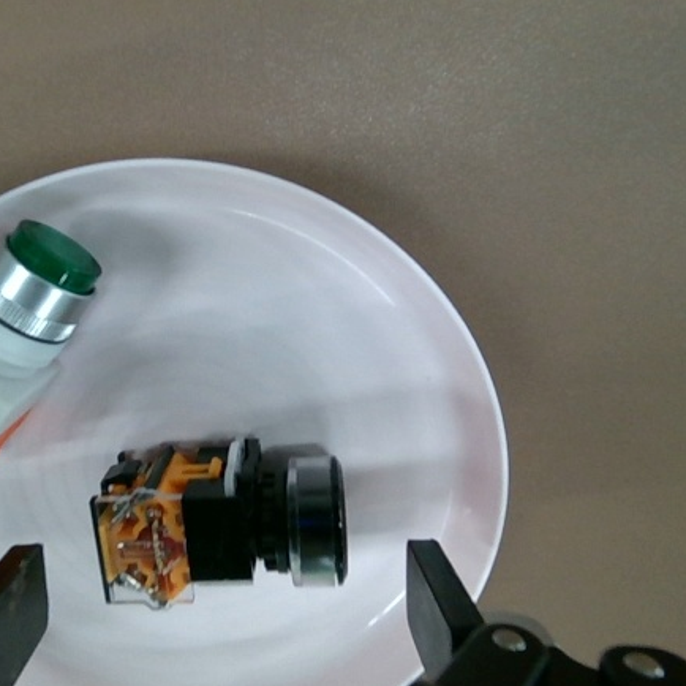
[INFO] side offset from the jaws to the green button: 4.1 centimeters left
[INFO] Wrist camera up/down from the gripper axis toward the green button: up
